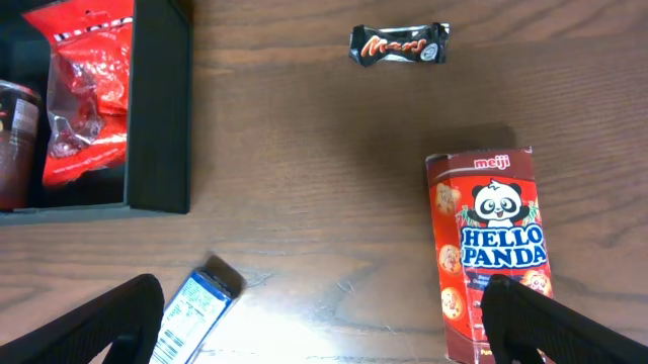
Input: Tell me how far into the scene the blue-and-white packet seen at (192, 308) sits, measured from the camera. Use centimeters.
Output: 24.3 centimeters
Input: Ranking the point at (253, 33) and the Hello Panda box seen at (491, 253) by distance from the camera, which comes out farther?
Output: The point at (253, 33)
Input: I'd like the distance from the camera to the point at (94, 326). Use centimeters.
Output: 7.1 centimeters
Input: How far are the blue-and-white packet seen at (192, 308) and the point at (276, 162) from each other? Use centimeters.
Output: 13.1 centimeters
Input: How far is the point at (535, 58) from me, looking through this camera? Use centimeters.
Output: 28.3 centimeters
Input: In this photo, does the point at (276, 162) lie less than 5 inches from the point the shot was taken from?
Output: Nope
